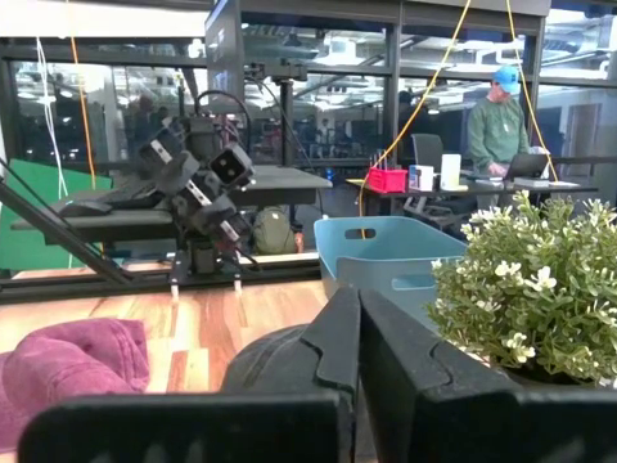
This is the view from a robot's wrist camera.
> Give me the in-plane correction for aiming the gripper at the potted plant. Roughly is fine.
156 millimeters to the right / 90 millimeters down.
> how far forward along the tool axis is the potted plant relative to the finger tips
Roughly is fine.
153 millimeters.
